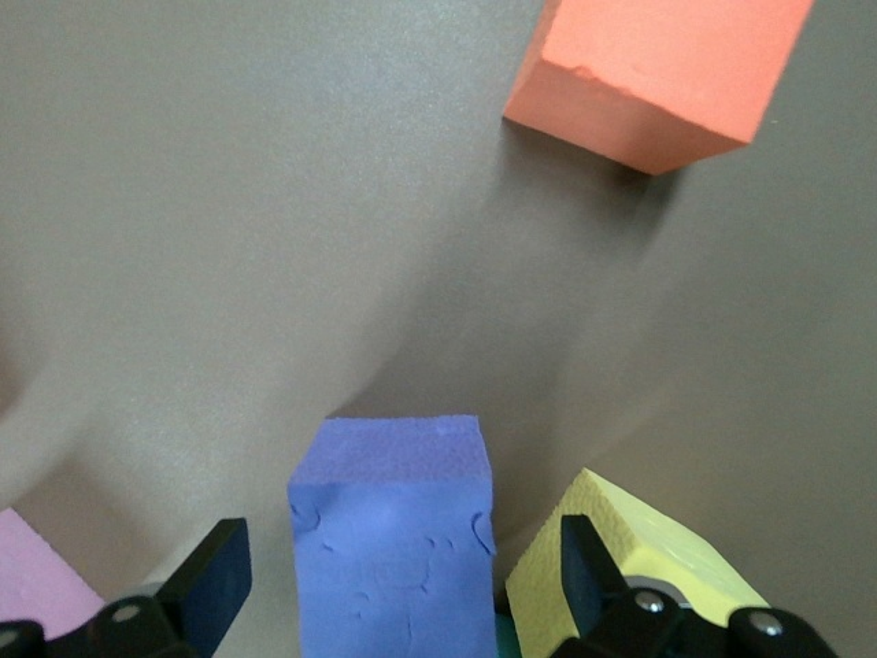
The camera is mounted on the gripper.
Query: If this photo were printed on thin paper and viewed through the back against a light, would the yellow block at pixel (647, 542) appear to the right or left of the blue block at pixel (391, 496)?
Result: Left
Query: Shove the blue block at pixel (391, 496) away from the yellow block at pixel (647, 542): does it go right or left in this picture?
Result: Left
